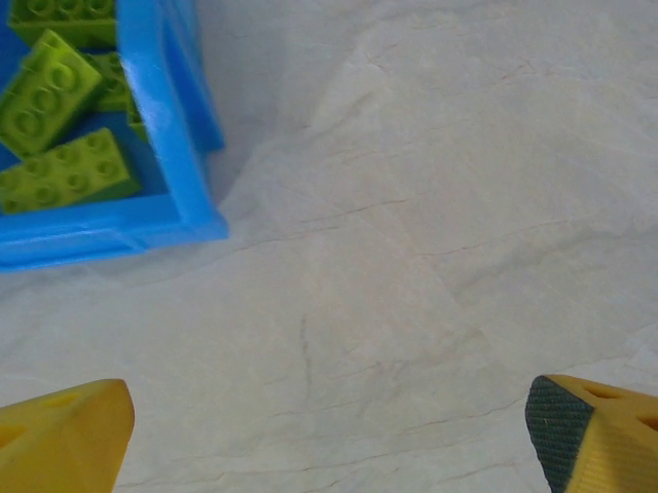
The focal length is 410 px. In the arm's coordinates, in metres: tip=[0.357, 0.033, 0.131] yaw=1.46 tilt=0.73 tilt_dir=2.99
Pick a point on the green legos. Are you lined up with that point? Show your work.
Green legos: at (57, 134)
Going straight down, the gripper lands at: (321, 378)
Gap right in the image ≈ -0.142 m
Gap up in the image ≈ 0.127 m
Image right, in the arm's axes = (cos(yaw), sin(yaw)) = (cos(1.46), sin(1.46)) = (0.111, 0.994)
Image up, in the arm's axes = (-sin(yaw), cos(yaw)) = (-0.994, 0.111)
Move = gap right · image right + gap up · image up = -0.142 · (0.111, 0.994) + 0.127 · (-0.994, 0.111) = (-0.142, -0.127) m
New position = tip + move = (0.357, 0.033) + (-0.142, -0.127) = (0.215, -0.094) m
Distance to move = √((-0.142)² + (-0.127)²) = 0.191 m
Lined up (within 0.02 m)? 0.191 ≥ 0.02, so no
